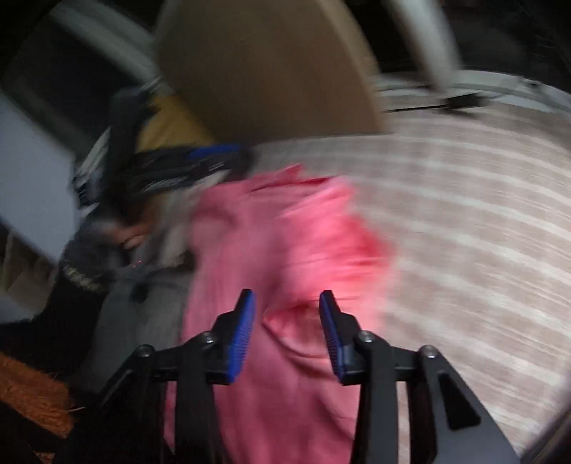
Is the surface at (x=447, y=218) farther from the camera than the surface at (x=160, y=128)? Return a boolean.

False

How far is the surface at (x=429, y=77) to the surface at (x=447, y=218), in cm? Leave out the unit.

25.0

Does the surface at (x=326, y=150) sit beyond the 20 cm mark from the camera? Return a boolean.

True

